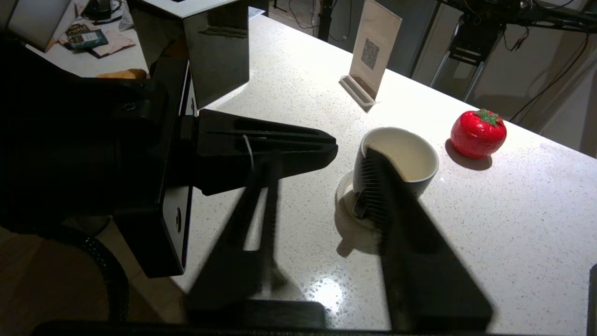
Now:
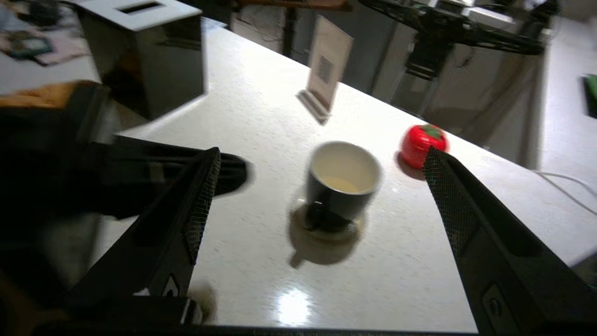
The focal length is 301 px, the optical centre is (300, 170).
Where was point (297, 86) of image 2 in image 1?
[340, 72]
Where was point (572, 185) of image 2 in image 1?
out of view
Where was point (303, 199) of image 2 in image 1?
[351, 187]
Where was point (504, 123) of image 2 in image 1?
[561, 110]
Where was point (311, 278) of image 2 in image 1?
[360, 267]
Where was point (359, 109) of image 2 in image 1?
[404, 95]
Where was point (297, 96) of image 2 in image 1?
[340, 82]
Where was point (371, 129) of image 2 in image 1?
[418, 115]
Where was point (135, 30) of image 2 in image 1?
[183, 17]
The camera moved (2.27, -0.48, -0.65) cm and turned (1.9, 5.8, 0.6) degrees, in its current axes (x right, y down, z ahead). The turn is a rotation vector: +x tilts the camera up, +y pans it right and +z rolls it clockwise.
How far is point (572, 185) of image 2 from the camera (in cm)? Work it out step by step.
In image 1: out of view, so can't triangulate
Depth ≈ 55.3 cm
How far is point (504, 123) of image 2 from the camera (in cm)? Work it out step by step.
In image 1: (561, 110)
Lens distortion: small
With the camera's turn undone = (561, 110) rotated by (-1.9, -5.8, -0.6) degrees = (510, 122)
Shift in x = 510 - 504 = 6 px, too small to triangulate
Depth ≈ 122.1 cm
